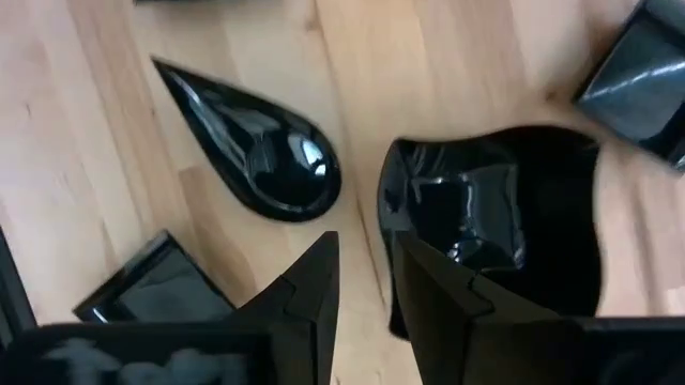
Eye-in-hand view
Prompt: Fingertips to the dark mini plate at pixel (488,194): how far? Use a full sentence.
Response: Distance from the claw tips to the dark mini plate at pixel (488,194) is estimated at 84mm.

